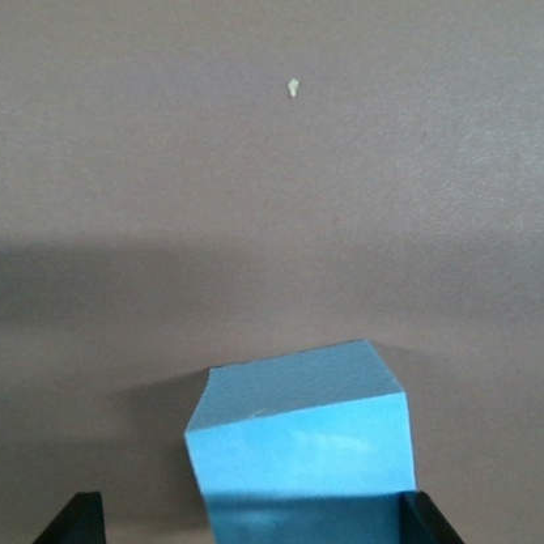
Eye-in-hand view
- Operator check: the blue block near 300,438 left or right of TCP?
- Right, no doubt.
